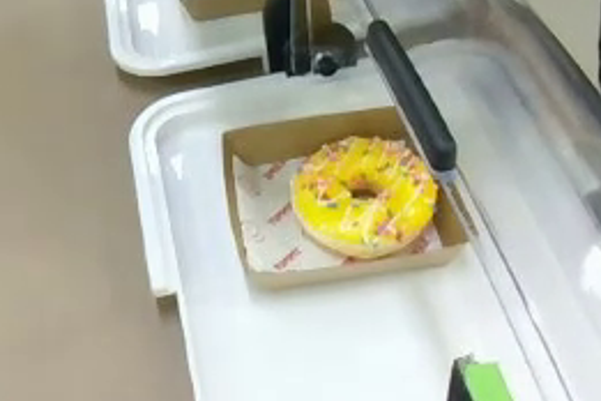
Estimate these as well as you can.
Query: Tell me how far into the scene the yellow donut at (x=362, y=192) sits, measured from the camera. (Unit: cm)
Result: 53.9
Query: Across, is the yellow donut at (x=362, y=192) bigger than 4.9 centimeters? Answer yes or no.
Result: Yes
